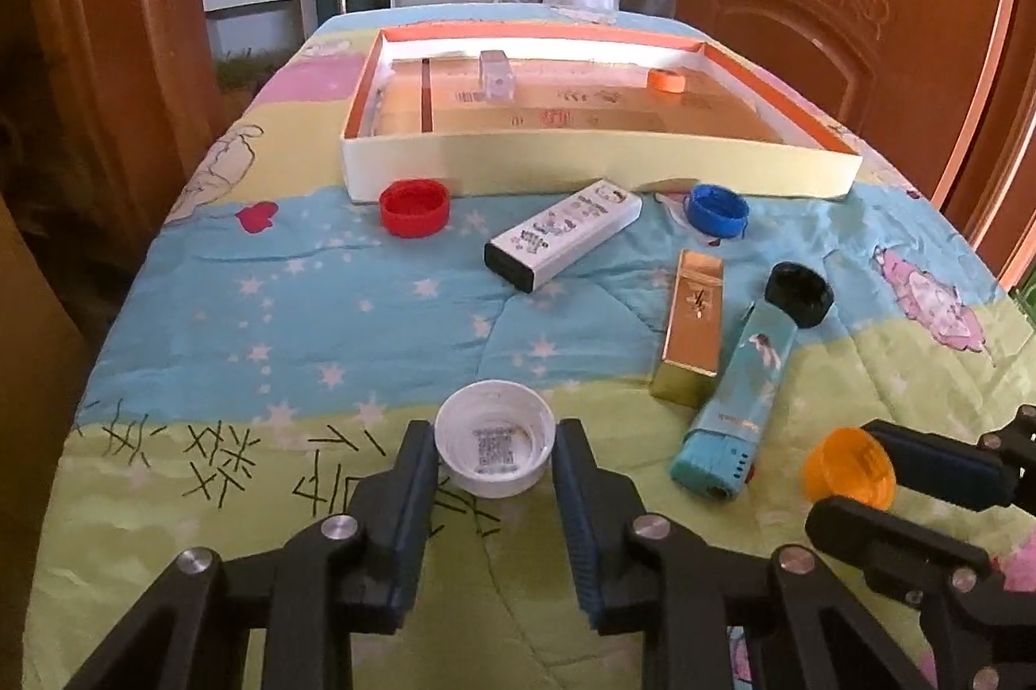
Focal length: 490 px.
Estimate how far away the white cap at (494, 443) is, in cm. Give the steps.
True size ≈ 3.0 cm
Edges: (494, 380), (494, 497)
Apparent size = 497 − 380 = 117 px
Distance = focal length × true size ÷ apparent size = 490 × 3.0 ÷ 117 = 12.6 cm
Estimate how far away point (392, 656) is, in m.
0.09
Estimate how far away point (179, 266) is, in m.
0.18
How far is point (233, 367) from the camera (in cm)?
14.6
